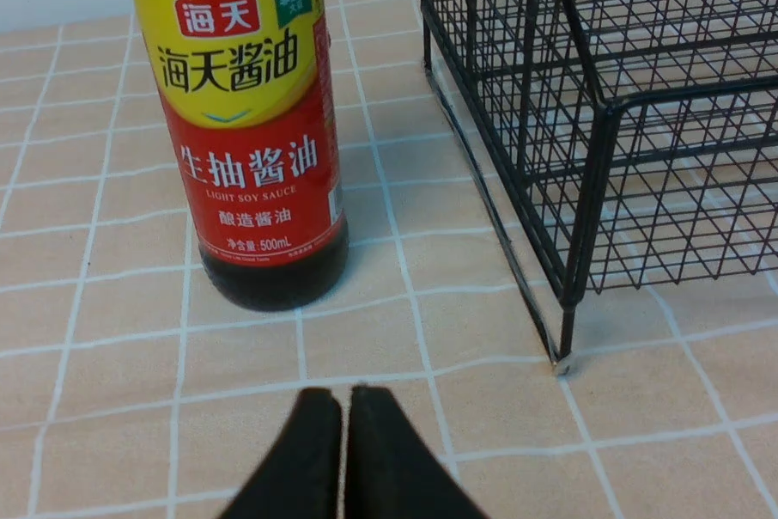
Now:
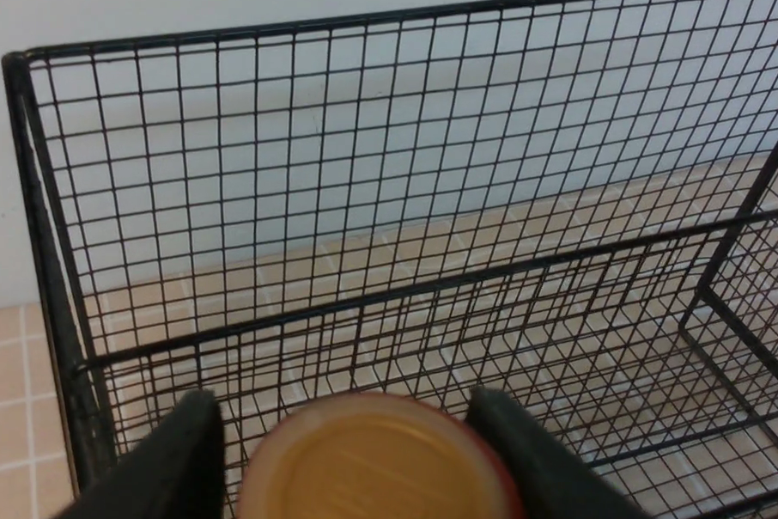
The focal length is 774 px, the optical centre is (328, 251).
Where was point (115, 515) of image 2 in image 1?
on the gripper
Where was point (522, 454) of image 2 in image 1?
on the gripper
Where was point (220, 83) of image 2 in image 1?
out of view
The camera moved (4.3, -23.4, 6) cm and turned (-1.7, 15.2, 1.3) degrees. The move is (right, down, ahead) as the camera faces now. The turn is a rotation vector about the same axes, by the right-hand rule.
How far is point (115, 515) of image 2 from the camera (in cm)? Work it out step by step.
Same point in image 1: it moves with the camera, so can't triangulate
Depth by eye ≈ 8.0 cm
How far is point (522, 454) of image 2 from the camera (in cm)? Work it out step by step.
Same point in image 1: it moves with the camera, so can't triangulate
Depth by eye ≈ 9.2 cm
